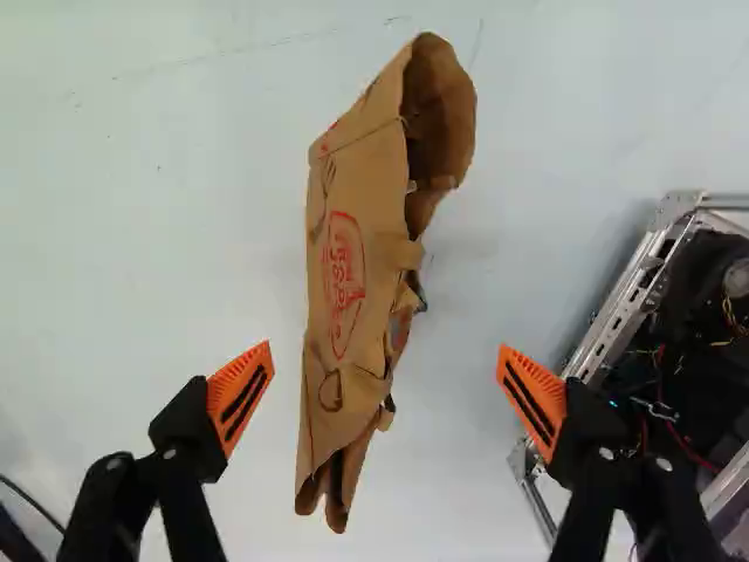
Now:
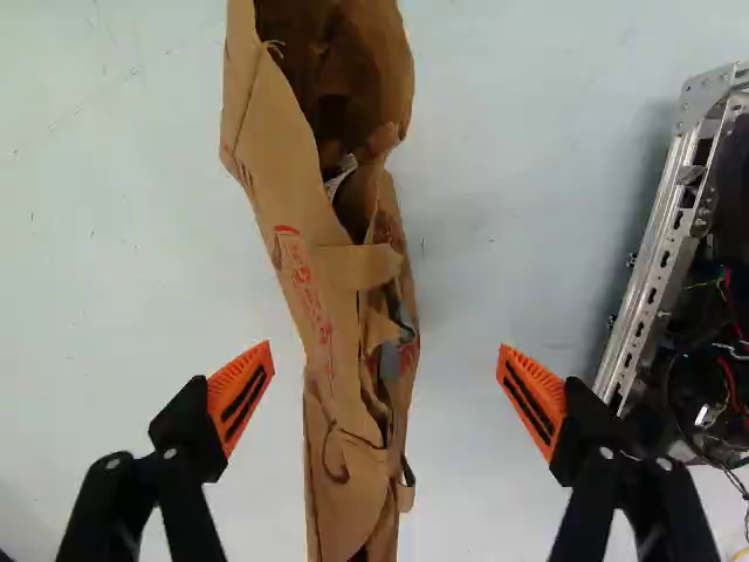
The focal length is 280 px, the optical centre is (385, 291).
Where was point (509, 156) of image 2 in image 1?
[519, 209]
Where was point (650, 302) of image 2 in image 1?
[597, 354]
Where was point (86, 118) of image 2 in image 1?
[186, 73]
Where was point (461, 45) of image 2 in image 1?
[506, 114]
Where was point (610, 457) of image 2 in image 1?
on the gripper
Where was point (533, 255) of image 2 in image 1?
[517, 293]
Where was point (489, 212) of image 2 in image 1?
[492, 249]
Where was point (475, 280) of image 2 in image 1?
[466, 300]
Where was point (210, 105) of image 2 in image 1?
[296, 98]
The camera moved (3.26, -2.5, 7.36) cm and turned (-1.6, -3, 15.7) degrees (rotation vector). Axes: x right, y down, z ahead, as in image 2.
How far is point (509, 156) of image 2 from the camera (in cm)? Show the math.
In image 1: (519, 209)
Lens distortion: small
Without the rotation = (519, 209) rotated by (1.6, 3, -15.7) degrees = (509, 162)
Shift in y = 162 - 156 = 6 px, too small to triangulate
Depth ≈ 38.5 cm
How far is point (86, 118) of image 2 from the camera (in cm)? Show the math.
In image 1: (186, 73)
Lens distortion: too large to triangulate
Depth ≈ 35.1 cm
